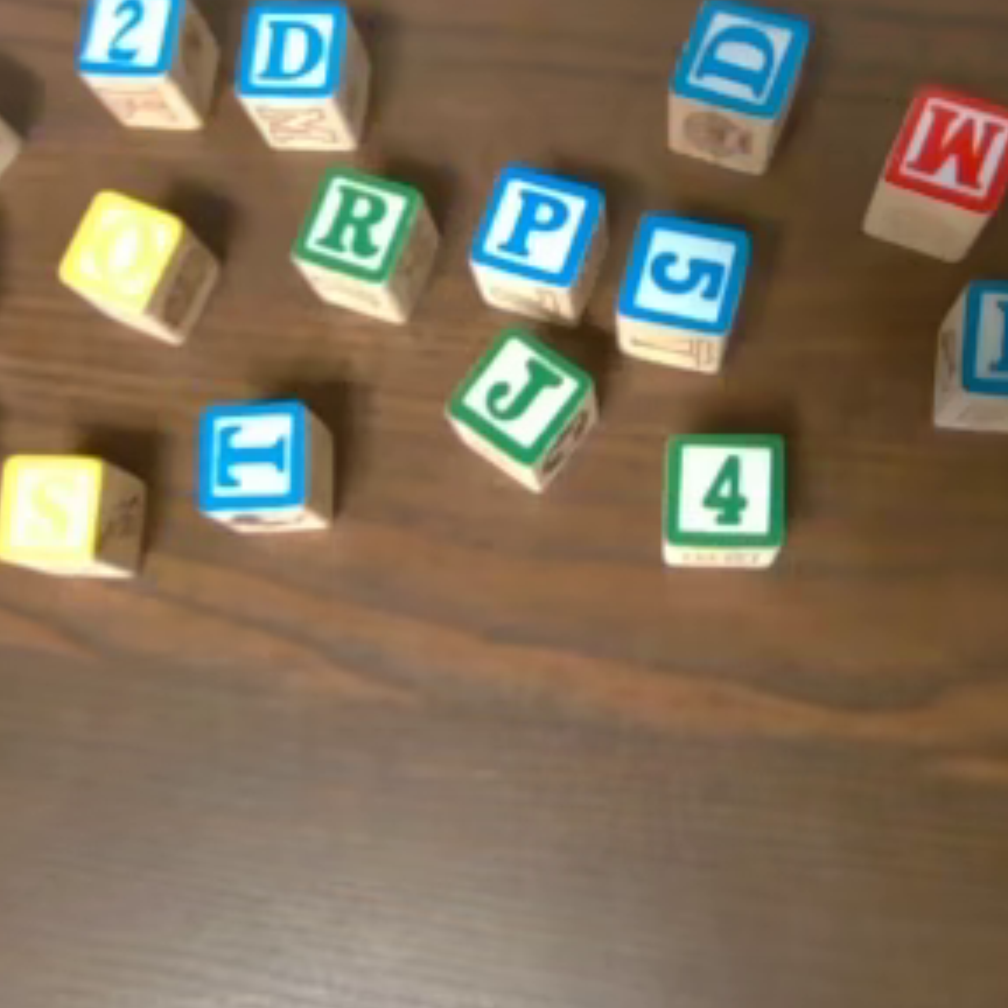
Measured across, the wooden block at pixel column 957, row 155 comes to 0.031 m.
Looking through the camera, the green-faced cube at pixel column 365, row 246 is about 0.317 m away.
